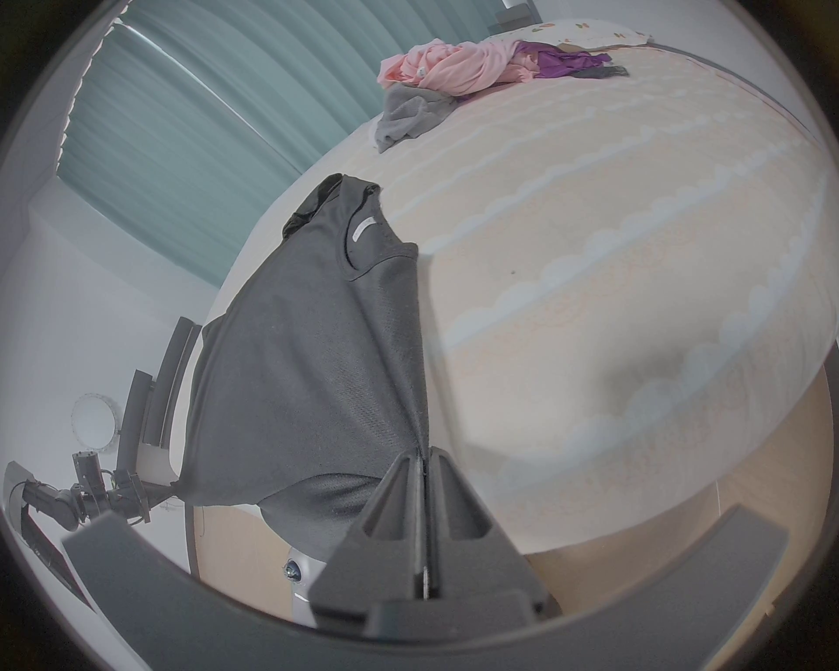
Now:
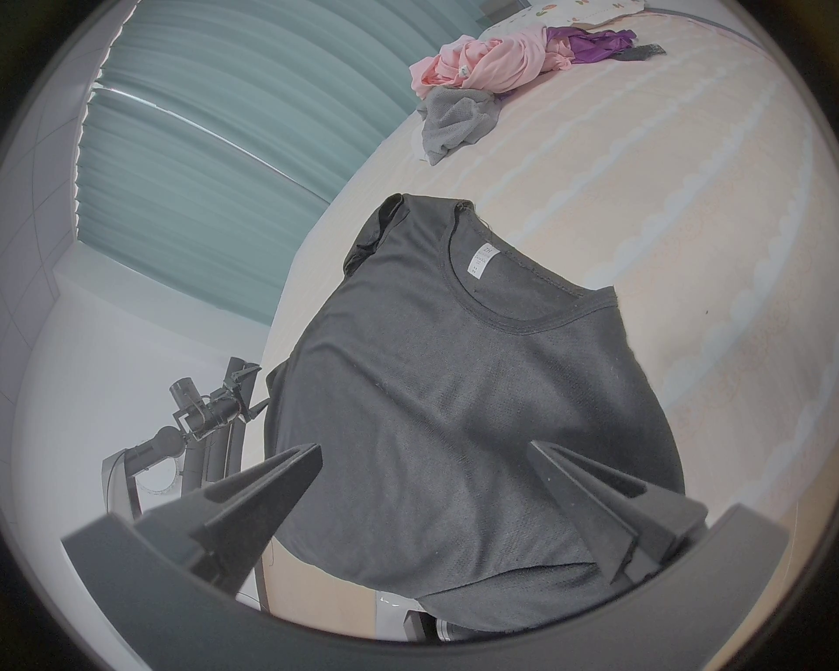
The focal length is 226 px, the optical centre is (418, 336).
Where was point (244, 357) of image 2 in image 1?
[191, 318]
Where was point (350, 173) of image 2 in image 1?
[326, 149]
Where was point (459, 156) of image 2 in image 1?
[398, 147]
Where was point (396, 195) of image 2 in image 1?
[337, 175]
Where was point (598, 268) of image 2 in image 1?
[436, 238]
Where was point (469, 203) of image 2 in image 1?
[377, 187]
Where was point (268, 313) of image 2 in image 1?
[222, 277]
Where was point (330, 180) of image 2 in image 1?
[308, 153]
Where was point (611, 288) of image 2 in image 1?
[435, 251]
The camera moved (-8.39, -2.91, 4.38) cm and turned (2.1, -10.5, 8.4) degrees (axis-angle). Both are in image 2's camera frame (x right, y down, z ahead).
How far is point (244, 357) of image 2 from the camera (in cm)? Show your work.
Match in image 1: (191, 318)
Lens distortion: too large to triangulate
Estimated depth ≈ 195.2 cm
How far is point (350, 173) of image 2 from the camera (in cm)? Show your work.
Match in image 1: (326, 149)
Lens distortion: too large to triangulate
Estimated depth ≈ 125.9 cm
